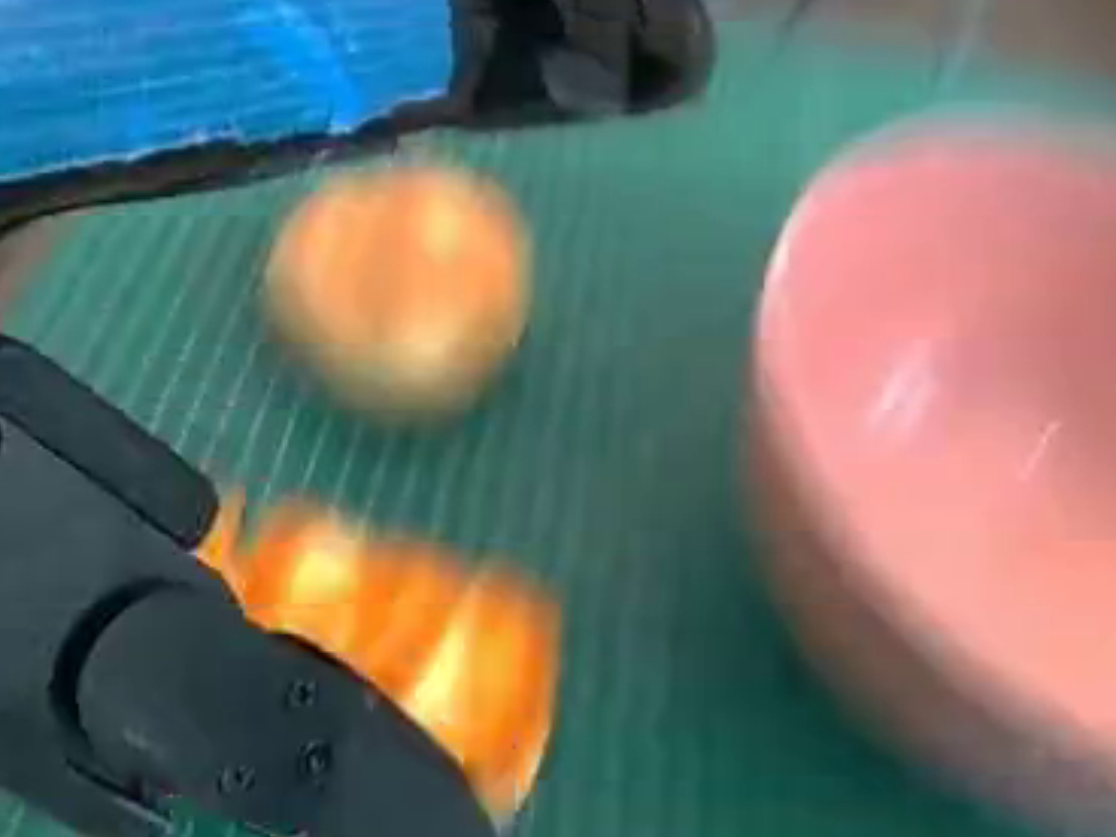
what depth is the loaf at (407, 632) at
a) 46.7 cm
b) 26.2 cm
b)
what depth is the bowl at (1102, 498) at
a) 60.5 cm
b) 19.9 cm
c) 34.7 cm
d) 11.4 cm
c)
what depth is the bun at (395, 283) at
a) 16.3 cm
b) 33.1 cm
b)
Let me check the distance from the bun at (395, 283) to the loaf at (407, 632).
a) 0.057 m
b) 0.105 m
b)
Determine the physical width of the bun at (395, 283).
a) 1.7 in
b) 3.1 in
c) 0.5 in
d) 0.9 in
b)
